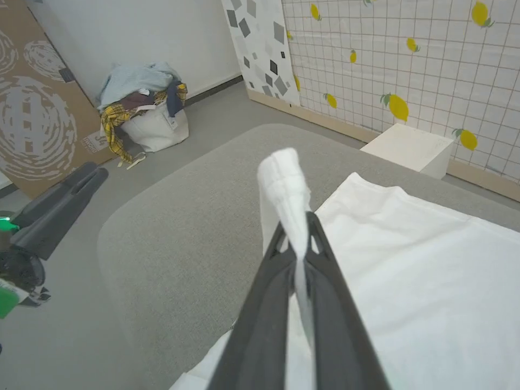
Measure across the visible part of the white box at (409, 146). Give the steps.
Physical span ≈ 24.6 cm
Opposite edges: (379, 135), (448, 160)
Span in pixels = √((448 - 379)² + (160 - 135)²) = 73 px
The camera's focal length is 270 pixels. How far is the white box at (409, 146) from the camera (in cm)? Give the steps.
Depth = focal length · physical span / span in pixels = 270 · 24.6 / 73 = 91.0 cm
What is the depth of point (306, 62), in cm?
122.1
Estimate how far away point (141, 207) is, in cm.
55.7
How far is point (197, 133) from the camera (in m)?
1.668
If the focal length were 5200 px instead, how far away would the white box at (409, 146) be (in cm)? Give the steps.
Depth = focal length · physical span / span in pixels = 5200 · 24.6 / 73 = 1752.3 cm
